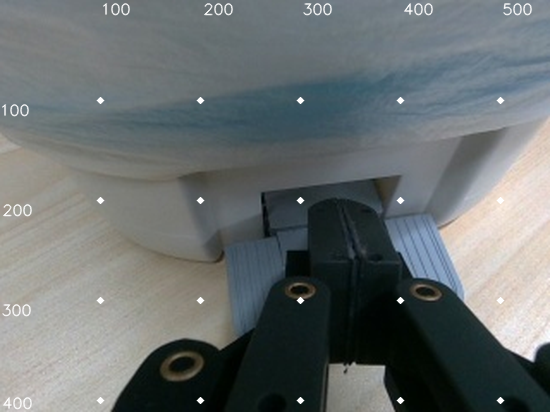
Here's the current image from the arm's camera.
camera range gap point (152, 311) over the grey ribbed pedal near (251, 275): 1.0 in
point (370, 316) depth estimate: 3.0 in
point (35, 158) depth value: 6.3 in
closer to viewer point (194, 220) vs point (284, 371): point (284, 371)
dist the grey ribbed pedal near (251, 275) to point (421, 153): 2.1 in
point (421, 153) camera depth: 3.8 in
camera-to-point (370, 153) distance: 3.7 in
